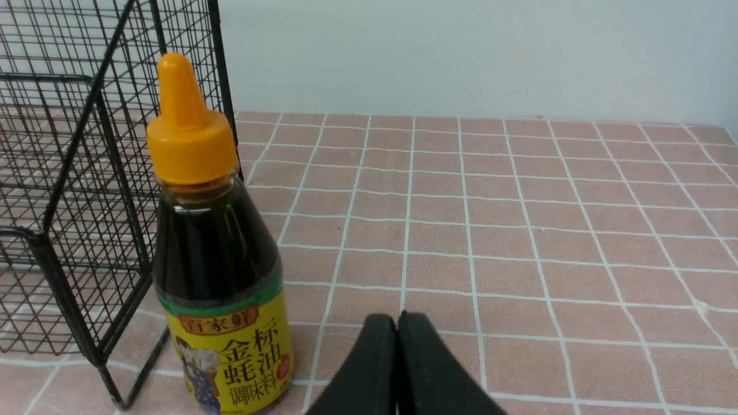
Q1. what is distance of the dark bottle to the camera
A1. 0.220m

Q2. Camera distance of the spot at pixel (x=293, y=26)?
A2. 0.534m

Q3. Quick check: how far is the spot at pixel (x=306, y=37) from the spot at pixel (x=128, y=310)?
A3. 0.349m

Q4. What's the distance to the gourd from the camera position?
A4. No gourd in this image

